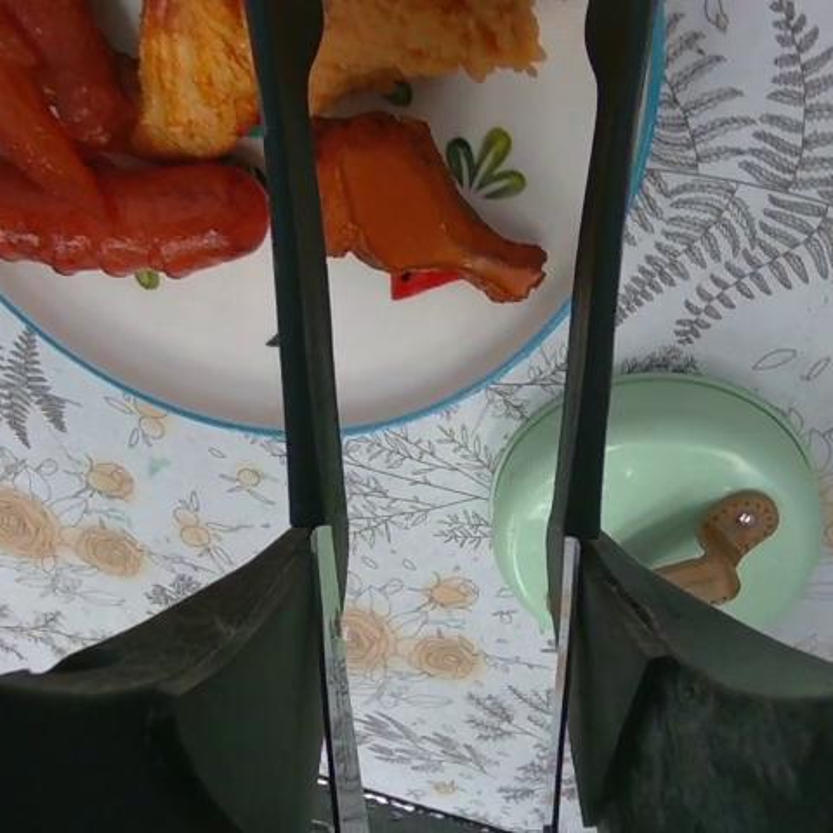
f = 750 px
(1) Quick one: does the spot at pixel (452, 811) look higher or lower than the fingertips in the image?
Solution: Lower
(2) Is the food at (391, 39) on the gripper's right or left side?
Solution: Left
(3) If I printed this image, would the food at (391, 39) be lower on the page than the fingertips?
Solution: No
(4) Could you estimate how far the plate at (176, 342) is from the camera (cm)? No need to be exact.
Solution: Approximately 24 cm
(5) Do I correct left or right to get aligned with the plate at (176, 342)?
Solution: Left
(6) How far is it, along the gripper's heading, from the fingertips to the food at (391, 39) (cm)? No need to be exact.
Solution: Approximately 9 cm
